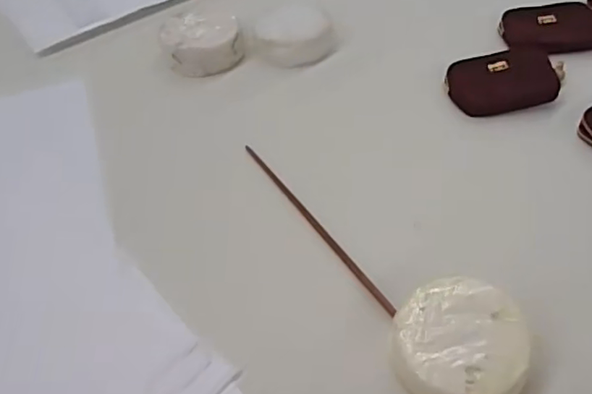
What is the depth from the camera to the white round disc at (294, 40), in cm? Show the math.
Edge pixels: (253, 36), (336, 36)
True size parallel to the image plane: about 10.2 cm
Size in the image = 336 - 253 = 83 px
Focal length: about 570 px
Distance from the camera = focal length * true size / size in the image = 570 * 10.2 / 83 = 70.0 cm
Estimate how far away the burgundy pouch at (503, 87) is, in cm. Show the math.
Edge pixels: (447, 95), (562, 70)
True size parallel to the image plane: about 13.1 cm
Size in the image = sqrt((562 - 447)^2 + (95 - 70)^2) = 118 px
Distance from the camera = focal length * true size / size in the image = 570 * 13.1 / 118 = 63.3 cm
